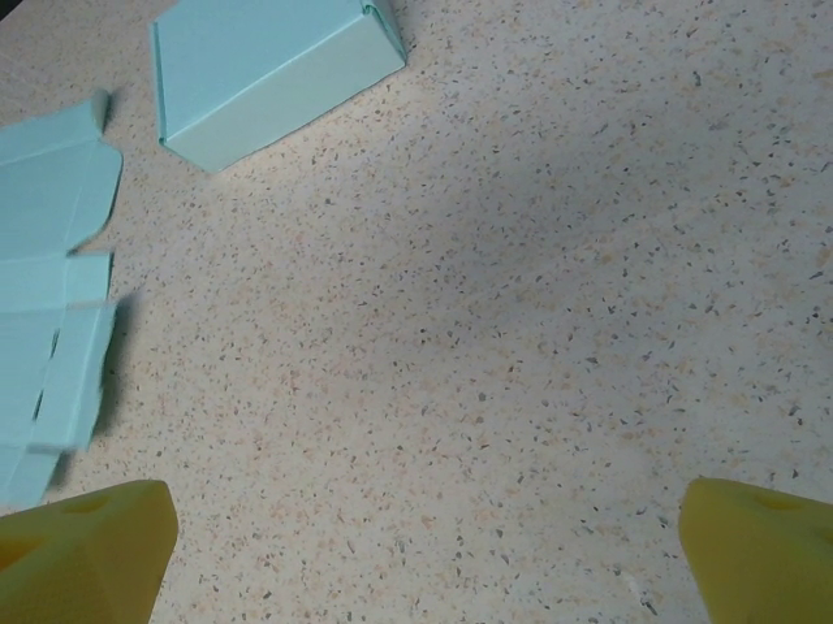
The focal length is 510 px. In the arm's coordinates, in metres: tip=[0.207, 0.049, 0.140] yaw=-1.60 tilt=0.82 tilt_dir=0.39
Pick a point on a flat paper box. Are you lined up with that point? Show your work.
Flat paper box: pixel (52, 325)
Spot straight below the gripper: (556, 479)
Gap right in the image ≈ -0.359 m
Gap up in the image ≈ 0.107 m
Image right, in the arm's axes = (cos(yaw), sin(yaw)) = (cos(-1.60), sin(-1.60)) = (-0.029, -1.000)
Image up, in the arm's axes = (-sin(yaw), cos(yaw)) = (1.000, -0.029)
Move = gap right × image right + gap up × image up = -0.359 × (-0.029, -1.000) + 0.107 × (1.000, -0.029) = (0.117, 0.356) m
New position = tip + move = (0.207, 0.049) + (0.117, 0.356) = (0.324, 0.405) m
Length of the move = √(0.117² + 0.356²) = 0.375 m
Lined up (within 0.02 m)? 0.375 ≥ 0.02, so no
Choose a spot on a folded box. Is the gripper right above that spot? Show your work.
Folded box: pixel (267, 66)
Spot straight below the gripper: (556, 479)
Gap right in the image ≈ -0.129 m
Gap up in the image ≈ 0.216 m
Image right, in the arm's axes = (cos(yaw), sin(yaw)) = (cos(-1.60), sin(-1.60)) = (-0.029, -1.000)
Image up, in the arm's axes = (-sin(yaw), cos(yaw)) = (1.000, -0.029)
Move = gap right × image right + gap up × image up = -0.129 × (-0.029, -1.000) + 0.216 × (1.000, -0.029) = (0.220, 0.123) m
New position = tip + move = (0.207, 0.049) + (0.220, 0.123) = (0.427, 0.172) m
Length of the move = √(0.220² + 0.123²) = 0.252 m
Lined up (within 0.02 m)? 0.252 ≥ 0.02, so no
